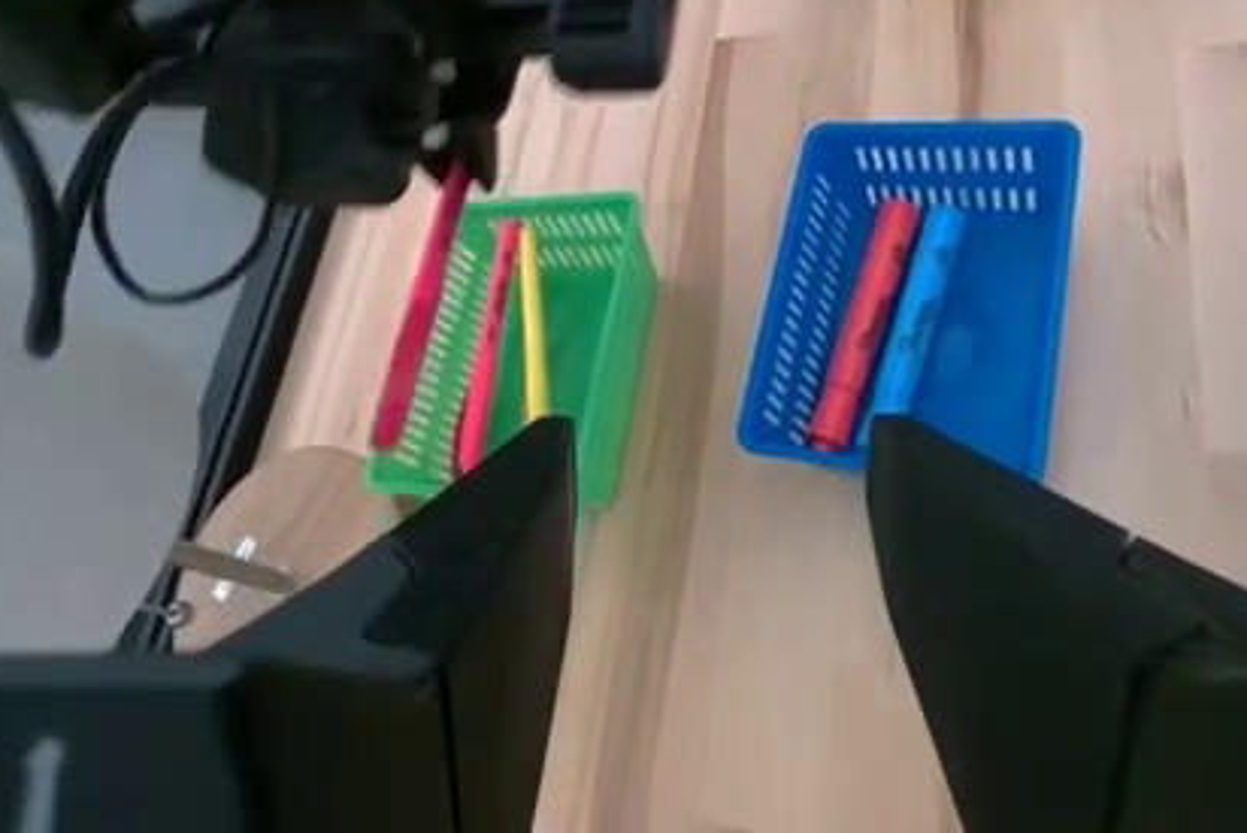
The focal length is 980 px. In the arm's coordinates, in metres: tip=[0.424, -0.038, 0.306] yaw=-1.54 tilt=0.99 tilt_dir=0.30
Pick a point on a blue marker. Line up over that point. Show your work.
Blue marker: at (930, 271)
Spot straight below the gripper: (997, 795)
Error right in the image ≈ 0.012 m (measured in the arm's xy plane; from this camera angle, the point appears left of the landing spot)
Error up in the image ≈ 0.201 m
Image right, in the arm's axes = (cos(yaw), sin(yaw)) = (cos(-1.54), sin(-1.54)) = (0.031, -1.000)
Image up, in the arm's axes = (-sin(yaw), cos(yaw)) = (1.000, 0.031)
Move = error right · image right + error up · image up = 0.012 · (0.031, -1.000) + 0.201 · (1.000, 0.031) = (0.201, -0.006) m
New position = tip + move = (0.424, -0.038) + (0.201, -0.006) = (0.625, -0.044) m
Distance to move = √(0.201² + (-0.006)²) = 0.201 m
Lined up before moving (within 0.02 m)? 0.201 ≥ 0.02, so no
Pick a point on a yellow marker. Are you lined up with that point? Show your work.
Yellow marker: at (528, 237)
Spot straight below the gripper: (997, 795)
Error right in the image ≈ -0.175 m
Error up in the image ≈ 0.256 m
Image right, in the arm's axes = (cos(yaw), sin(yaw)) = (cos(-1.54), sin(-1.54)) = (0.031, -1.000)
Image up, in the arm's axes = (-sin(yaw), cos(yaw)) = (1.000, 0.031)
Move = error right · image right + error up · image up = -0.175 · (0.031, -1.000) + 0.256 · (1.000, 0.031) = (0.251, 0.183) m
New position = tip + move = (0.424, -0.038) + (0.251, 0.183) = (0.675, 0.145) m
Distance to move = √(0.251² + 0.183²) = 0.311 m
Lined up (within 0.02 m)? 0.311 ≥ 0.02, so no
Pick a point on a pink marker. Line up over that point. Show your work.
Pink marker: at (428, 289)
Spot straight below the gripper: (997, 795)
Error right in the image ≈ -0.227 m
Error up in the image ≈ 0.232 m
Image right, in the arm's axes = (cos(yaw), sin(yaw)) = (cos(-1.54), sin(-1.54)) = (0.031, -1.000)
Image up, in the arm's axes = (-sin(yaw), cos(yaw)) = (1.000, 0.031)
Move = error right · image right + error up · image up = -0.227 · (0.031, -1.000) + 0.232 · (1.000, 0.031) = (0.225, 0.234) m
New position = tip + move = (0.424, -0.038) + (0.225, 0.234) = (0.649, 0.196) m
Distance to move = √(0.225² + 0.234²) = 0.325 m
Lined up before moving (within 0.02 m)? 0.325 ≥ 0.02, so no
